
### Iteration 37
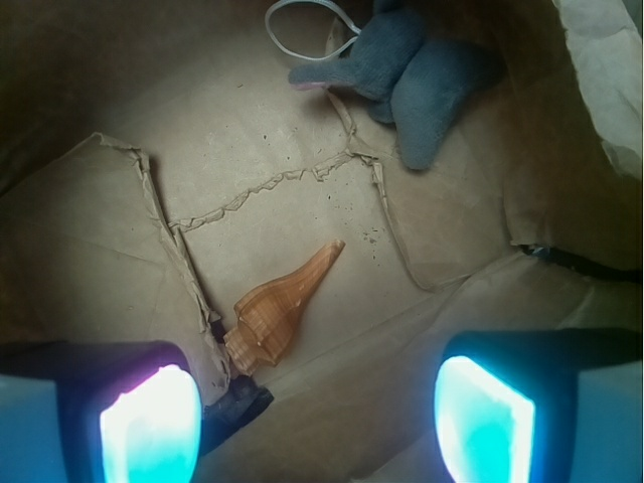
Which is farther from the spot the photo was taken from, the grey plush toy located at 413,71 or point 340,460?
point 340,460
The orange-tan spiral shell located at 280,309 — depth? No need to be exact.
164 millimeters

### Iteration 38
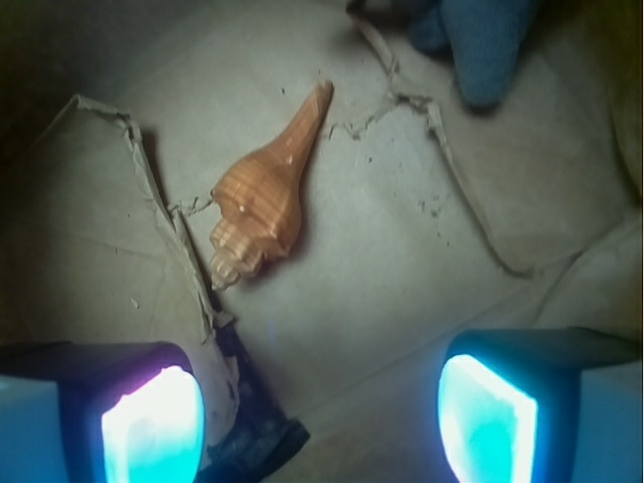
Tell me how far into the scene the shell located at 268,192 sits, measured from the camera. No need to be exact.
119 millimeters
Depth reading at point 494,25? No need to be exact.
98 millimeters

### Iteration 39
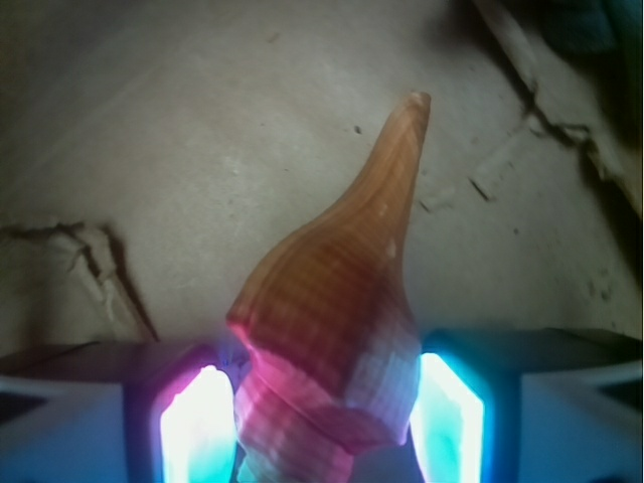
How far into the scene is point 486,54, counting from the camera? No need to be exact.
82 millimeters
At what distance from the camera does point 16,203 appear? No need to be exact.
78 millimeters
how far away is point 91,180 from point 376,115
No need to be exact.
72 millimeters
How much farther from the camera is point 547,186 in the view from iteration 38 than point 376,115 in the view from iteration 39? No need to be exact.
38 millimeters
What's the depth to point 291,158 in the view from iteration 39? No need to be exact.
80 millimeters
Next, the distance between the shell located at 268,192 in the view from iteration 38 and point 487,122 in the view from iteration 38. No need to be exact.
89 millimeters
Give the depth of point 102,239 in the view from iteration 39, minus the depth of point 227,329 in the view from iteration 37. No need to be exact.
-98 millimeters
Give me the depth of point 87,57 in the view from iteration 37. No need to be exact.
147 millimeters
